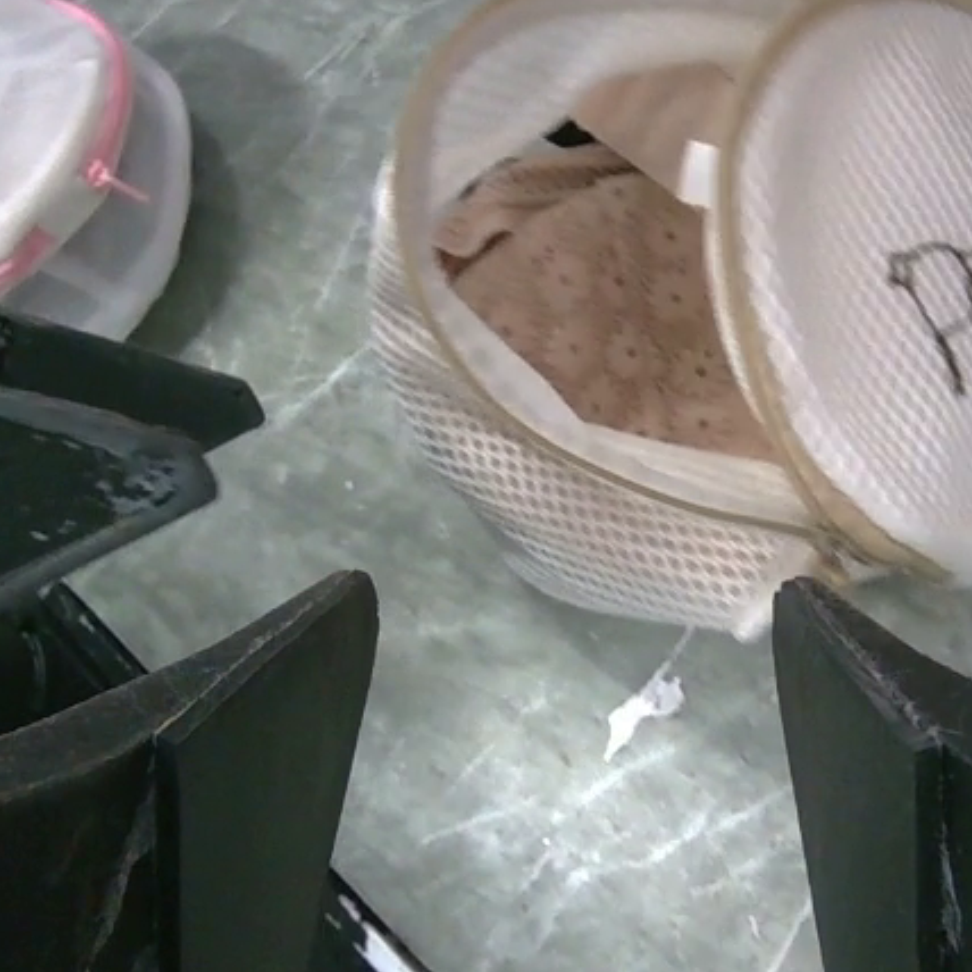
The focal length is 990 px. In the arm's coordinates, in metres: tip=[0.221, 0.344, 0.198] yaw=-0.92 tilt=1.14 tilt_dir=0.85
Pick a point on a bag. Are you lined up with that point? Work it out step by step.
Bag: pixel (773, 328)
Spot straight below the gripper: (825, 651)
Offset right in the image ≈ 0.015 m (measured in the arm's xy plane; from this camera angle, the point appears left of the landing spot)
Offset up in the image ≈ 0.065 m
Image right, in the arm's axes = (cos(yaw), sin(yaw)) = (cos(-0.92), sin(-0.92)) = (0.606, -0.796)
Image up, in the arm's axes = (-sin(yaw), cos(yaw)) = (0.796, 0.606)
Move = offset right · image right + offset up · image up = 0.015 · (0.606, -0.796) + 0.065 · (0.796, 0.606) = (0.061, 0.027) m
New position = tip + move = (0.221, 0.344) + (0.061, 0.027) = (0.282, 0.371) m
Distance to move = √(0.061² + 0.027²) = 0.067 m
Lined up (within 0.02 m)? 0.067 ≥ 0.02, so no
